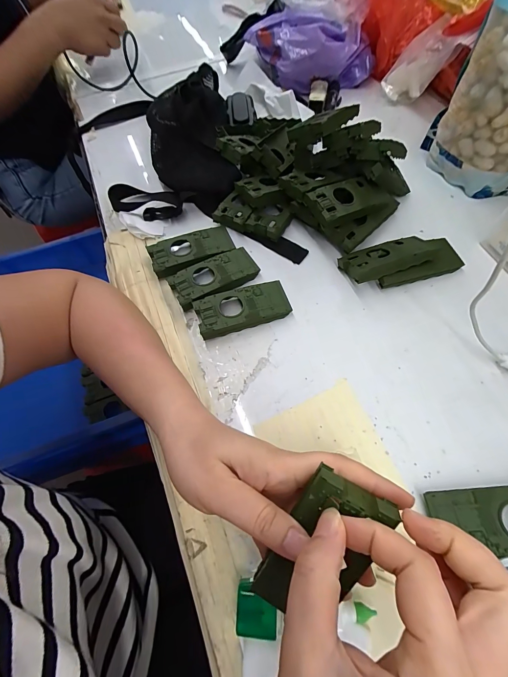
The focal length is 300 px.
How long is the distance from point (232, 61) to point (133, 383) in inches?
27.49

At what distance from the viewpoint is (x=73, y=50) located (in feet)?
1.837

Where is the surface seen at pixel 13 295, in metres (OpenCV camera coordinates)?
(-0.208, -0.037, 0.259)

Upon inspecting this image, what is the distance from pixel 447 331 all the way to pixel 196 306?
0.279 m

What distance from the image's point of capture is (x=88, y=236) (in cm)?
53.6

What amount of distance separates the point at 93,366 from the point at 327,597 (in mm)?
248

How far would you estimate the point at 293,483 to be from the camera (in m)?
0.176

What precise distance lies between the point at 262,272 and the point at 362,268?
0.117m

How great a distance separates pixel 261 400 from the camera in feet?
0.997

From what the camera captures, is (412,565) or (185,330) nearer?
(412,565)

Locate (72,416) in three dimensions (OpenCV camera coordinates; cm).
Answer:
(-29.8, 12.8, 49.1)

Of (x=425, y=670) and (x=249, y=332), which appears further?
(x=249, y=332)

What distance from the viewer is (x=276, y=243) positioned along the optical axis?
1.271ft

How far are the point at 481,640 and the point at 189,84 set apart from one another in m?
0.596

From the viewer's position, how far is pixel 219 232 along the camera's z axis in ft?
1.297

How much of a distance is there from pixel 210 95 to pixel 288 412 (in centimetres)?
47.7

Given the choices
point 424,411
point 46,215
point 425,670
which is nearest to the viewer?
point 425,670

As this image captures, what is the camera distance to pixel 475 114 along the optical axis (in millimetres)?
365

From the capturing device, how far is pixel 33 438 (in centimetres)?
46.6

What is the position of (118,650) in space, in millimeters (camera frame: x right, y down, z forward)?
(-131, 302, 289)

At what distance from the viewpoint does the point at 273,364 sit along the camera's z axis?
12.66 inches

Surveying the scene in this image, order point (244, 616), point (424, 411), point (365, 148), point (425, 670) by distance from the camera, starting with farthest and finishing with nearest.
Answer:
point (365, 148) > point (424, 411) > point (244, 616) > point (425, 670)

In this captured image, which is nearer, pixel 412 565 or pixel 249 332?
pixel 412 565
